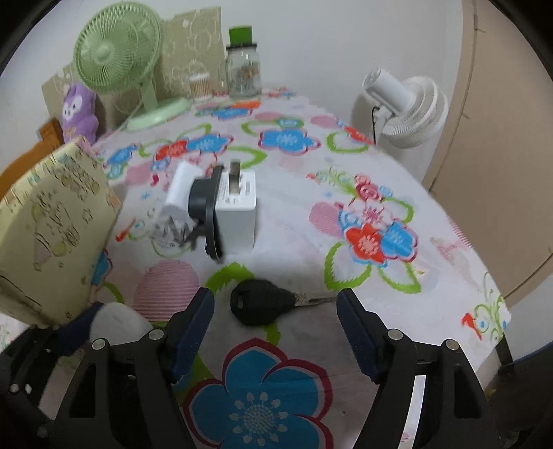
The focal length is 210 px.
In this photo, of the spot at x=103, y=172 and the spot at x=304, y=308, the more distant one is the spot at x=103, y=172.
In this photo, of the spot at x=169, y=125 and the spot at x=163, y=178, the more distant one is the spot at x=169, y=125.
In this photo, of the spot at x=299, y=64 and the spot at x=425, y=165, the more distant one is the spot at x=425, y=165.
